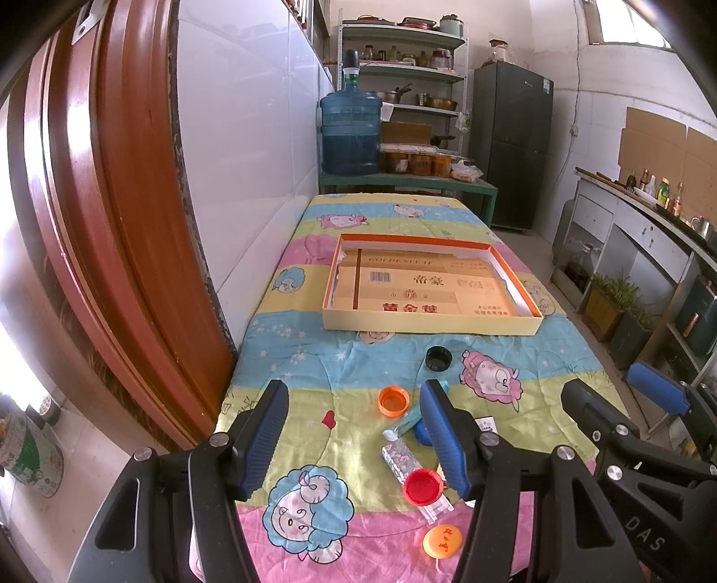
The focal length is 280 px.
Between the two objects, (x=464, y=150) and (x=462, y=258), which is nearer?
(x=462, y=258)

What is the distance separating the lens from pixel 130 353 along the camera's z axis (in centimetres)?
19.0

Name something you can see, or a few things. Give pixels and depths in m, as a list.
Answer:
- red cap (422, 487): 0.168 m

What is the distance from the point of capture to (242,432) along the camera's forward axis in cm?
7.9

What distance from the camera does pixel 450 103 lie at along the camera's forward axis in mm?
1587

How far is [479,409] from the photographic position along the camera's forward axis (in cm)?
25.1

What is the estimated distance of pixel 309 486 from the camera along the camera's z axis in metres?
0.195

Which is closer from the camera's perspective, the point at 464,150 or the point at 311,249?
the point at 311,249

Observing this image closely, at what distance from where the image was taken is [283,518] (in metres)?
0.170

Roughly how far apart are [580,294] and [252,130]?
1.673m

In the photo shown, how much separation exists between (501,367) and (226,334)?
1.075 feet

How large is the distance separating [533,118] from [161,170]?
96.53 inches

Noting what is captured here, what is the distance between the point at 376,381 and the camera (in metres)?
0.283

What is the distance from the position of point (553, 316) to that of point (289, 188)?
592 millimetres

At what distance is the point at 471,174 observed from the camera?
1065 millimetres

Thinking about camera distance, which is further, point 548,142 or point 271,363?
point 548,142

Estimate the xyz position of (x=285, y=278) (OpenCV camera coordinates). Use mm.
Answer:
(-113, -56, 436)

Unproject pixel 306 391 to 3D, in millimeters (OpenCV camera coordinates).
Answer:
(-49, 80, 271)
